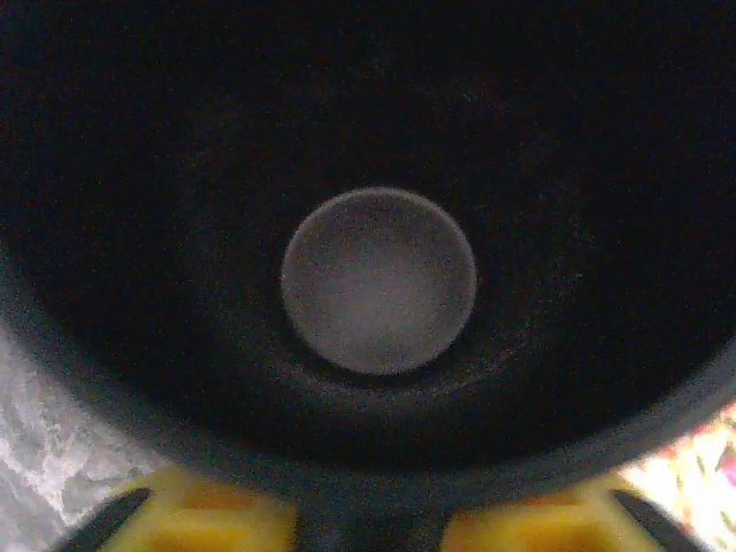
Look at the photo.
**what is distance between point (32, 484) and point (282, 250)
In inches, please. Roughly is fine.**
4 inches

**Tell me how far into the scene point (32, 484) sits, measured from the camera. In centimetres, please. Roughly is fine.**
13 centimetres

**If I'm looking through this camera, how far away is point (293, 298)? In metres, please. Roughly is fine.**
0.13 metres

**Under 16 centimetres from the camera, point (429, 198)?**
yes

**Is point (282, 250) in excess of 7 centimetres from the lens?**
yes

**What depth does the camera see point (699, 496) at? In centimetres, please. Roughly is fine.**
13 centimetres

